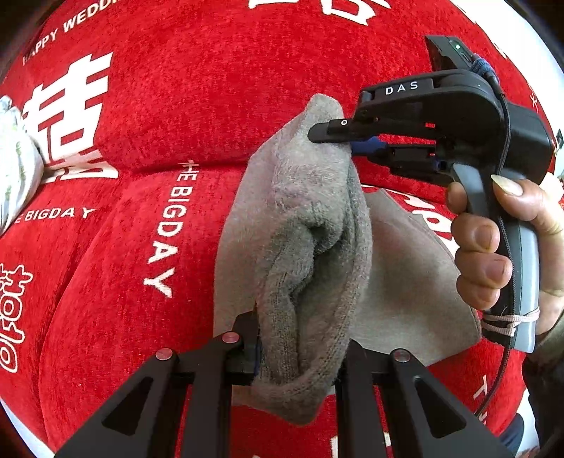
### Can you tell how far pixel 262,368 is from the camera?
Roughly 3.0 inches.

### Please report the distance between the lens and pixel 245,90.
Roughly 9.4 inches.

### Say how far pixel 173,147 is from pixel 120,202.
Roughly 5.6 inches.

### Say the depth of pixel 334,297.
Roughly 3.6 inches.

